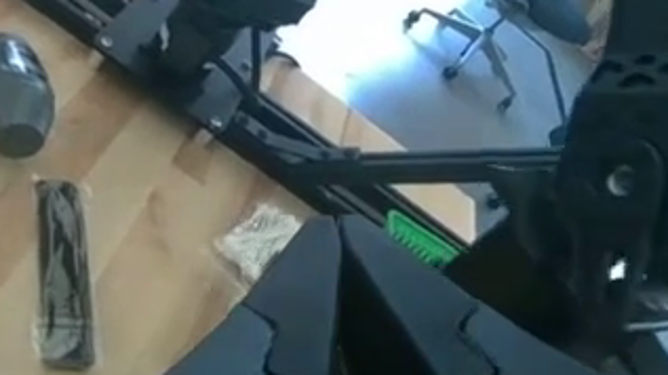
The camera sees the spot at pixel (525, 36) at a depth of 416.3 cm.
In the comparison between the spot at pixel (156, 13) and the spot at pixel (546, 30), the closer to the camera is the spot at pixel (156, 13).
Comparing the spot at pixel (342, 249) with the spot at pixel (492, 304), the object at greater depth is the spot at pixel (492, 304).
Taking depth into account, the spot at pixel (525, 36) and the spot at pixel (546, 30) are 83.0 cm apart.
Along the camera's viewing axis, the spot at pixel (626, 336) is 27.3 cm out.
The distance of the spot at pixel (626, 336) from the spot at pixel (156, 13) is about 45.7 cm.
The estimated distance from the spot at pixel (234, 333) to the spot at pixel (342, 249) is 2.7 cm.
